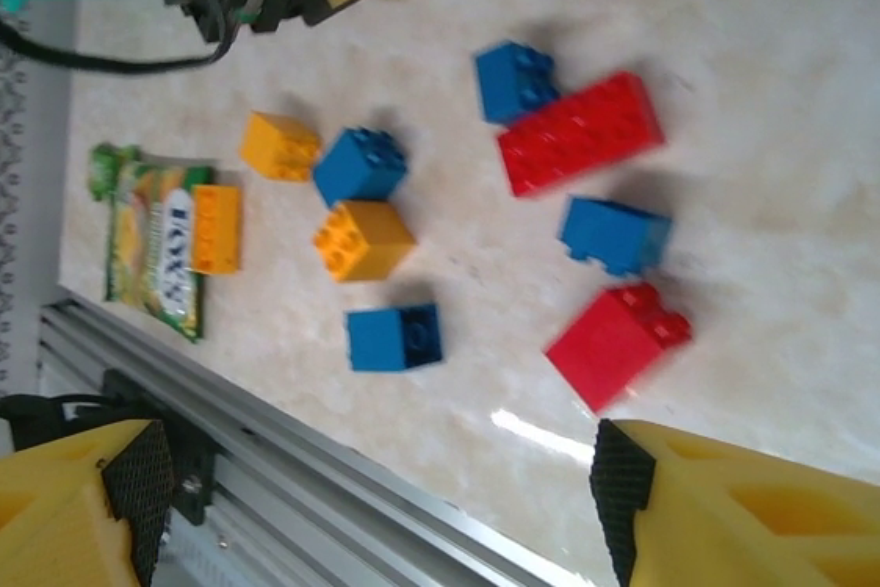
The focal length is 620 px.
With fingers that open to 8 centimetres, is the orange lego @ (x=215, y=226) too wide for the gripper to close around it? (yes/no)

no

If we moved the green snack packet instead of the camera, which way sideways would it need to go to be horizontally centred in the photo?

right

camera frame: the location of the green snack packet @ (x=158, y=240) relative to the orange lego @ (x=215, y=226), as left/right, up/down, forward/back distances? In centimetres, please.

left by 5.9 centimetres, down by 1.2 centimetres and forward by 5.2 centimetres

